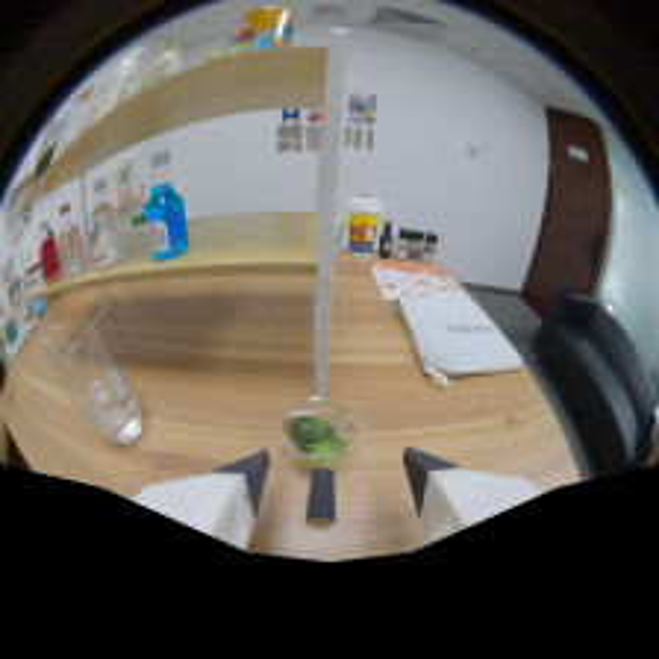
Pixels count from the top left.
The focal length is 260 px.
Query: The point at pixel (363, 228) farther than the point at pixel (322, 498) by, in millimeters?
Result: 430 millimetres
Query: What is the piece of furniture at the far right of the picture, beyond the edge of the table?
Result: A black sofa
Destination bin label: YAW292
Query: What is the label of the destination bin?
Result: YAW292
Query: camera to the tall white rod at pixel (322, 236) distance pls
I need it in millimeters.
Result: 166 millimetres
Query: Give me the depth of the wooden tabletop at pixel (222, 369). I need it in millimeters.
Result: 304 millimetres
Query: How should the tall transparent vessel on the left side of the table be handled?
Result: It should be grasped gently and kept upright, as it appears to be made of glass and may break or spill its contents.
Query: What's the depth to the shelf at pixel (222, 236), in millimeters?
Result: 237 millimetres
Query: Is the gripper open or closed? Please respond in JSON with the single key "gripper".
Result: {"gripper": "open"}
